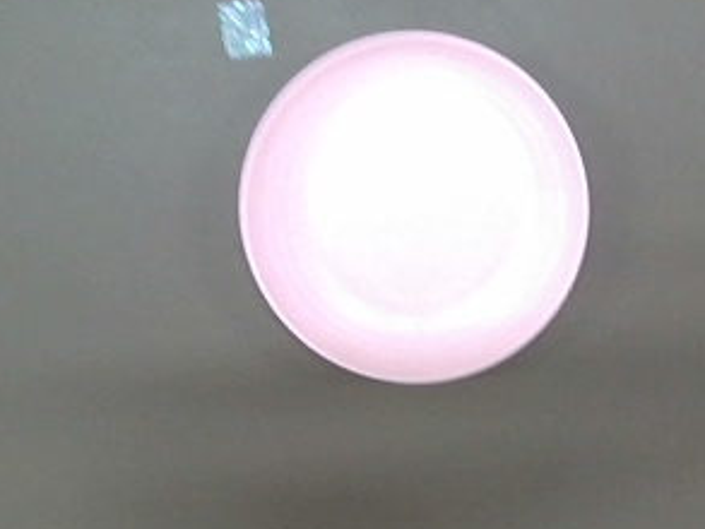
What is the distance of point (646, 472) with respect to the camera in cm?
57.2

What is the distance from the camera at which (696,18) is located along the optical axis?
545mm

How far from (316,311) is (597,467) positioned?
8.02 inches

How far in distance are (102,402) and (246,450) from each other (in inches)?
3.57

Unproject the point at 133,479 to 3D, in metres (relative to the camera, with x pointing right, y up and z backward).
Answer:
(-0.133, -0.133, -0.580)

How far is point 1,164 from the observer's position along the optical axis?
56.3 centimetres

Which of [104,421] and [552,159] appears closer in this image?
[552,159]

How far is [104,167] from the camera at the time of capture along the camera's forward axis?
0.561m

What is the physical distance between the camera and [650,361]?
0.566m

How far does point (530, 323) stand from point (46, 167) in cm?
29.4

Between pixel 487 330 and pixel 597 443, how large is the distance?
0.106 metres

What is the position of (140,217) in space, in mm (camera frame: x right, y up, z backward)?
(-122, 26, -564)

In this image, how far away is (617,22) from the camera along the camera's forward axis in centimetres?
54.7

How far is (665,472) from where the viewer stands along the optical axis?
22.53 inches

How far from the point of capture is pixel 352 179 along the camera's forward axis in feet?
1.810

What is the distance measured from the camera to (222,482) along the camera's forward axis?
0.578 m

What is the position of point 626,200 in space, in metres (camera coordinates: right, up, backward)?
(0.167, 0.039, -0.557)

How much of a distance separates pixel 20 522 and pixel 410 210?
0.306 m

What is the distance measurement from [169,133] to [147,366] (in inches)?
5.45
